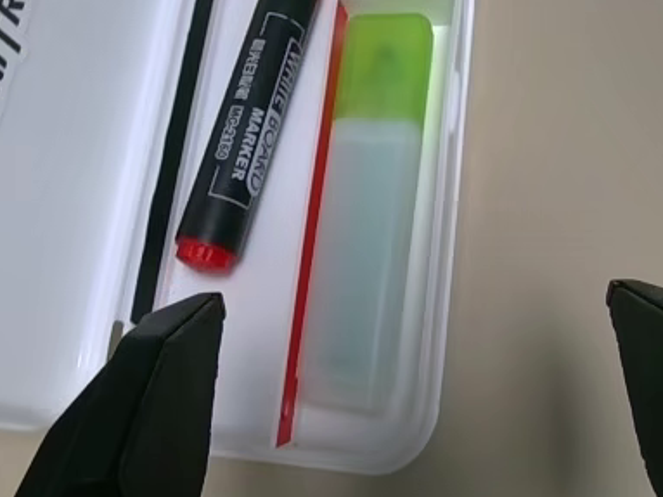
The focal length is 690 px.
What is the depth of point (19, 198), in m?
0.176
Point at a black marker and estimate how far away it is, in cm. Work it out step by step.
Position in the image: (231, 179)
Endpoints: (232, 76), (289, 96)
Apparent size = √((289 − 232)² + (96 − 76)²) = 60 px
Real size ≈ 1.8 cm
Depth = focal length × real size / apparent size = 690 × 1.8 / 60 = 20.7 cm
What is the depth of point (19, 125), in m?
0.178
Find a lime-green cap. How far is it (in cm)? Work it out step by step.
Position in the image: (388, 45)
Endpoints: (342, 62), (428, 70)
Apparent size = √((428 − 342)² + (70 − 62)²) = 86 px
Real size ≈ 2.5 cm
Depth = focal length × real size / apparent size = 690 × 2.5 / 86 = 20.1 cm
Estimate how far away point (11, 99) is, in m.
0.177
